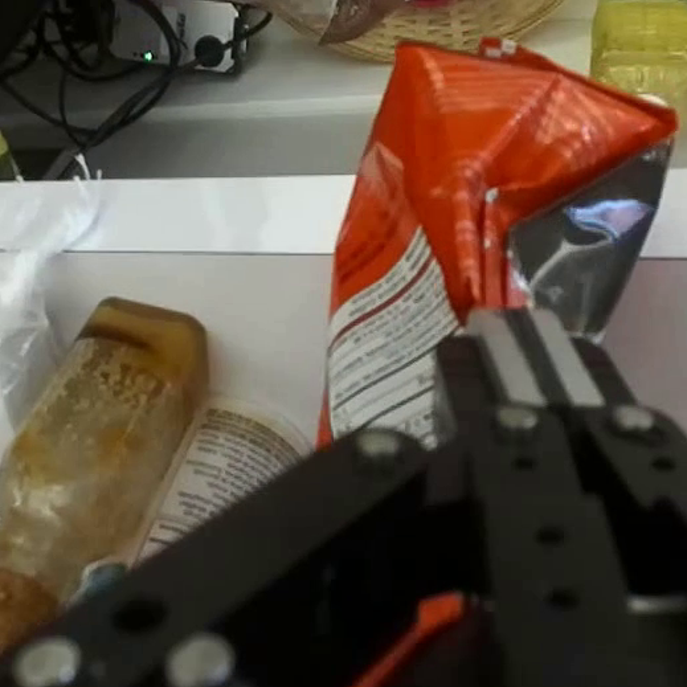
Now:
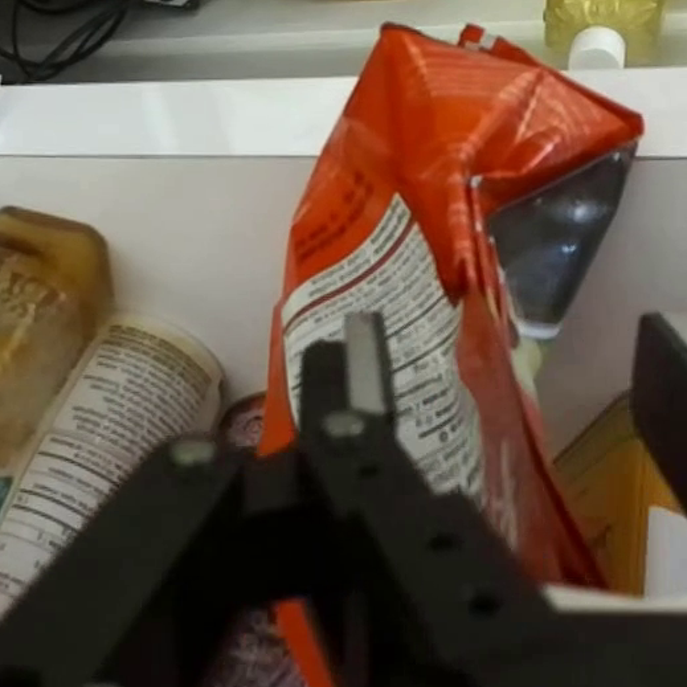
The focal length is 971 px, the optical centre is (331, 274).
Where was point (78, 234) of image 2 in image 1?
[180, 324]
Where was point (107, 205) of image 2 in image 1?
[201, 295]
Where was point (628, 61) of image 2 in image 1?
hidden
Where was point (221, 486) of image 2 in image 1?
on the gripper
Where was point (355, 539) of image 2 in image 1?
on the gripper
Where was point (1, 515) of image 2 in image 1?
hidden
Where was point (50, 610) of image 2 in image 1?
on the gripper
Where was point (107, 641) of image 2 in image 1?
on the gripper
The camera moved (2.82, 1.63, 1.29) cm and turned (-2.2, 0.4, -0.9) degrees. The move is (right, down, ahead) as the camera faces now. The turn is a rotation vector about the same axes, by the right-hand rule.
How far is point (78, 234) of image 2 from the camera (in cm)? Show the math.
In image 1: (180, 324)
Lens distortion: small
With the camera's turn undone = (180, 324) rotated by (2.2, -0.4, 0.9) degrees = (173, 284)
Shift in x = 173 − 78 = 95 px
Pixels from centre = 173 − 331 = -158 px
Depth = (focal length × move right − pixels from centre × move ahead) ÷ shift = (971 × 2.82 − (-158) × 1.29) ÷ 95 = (2738.22 − (-203.82)) ÷ 95 = 2942.04 ÷ 95 = 31.0 cm
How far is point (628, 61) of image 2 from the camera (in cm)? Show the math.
In image 1: hidden, so can't triangulate
Depth by eye ≈ 58.2 cm
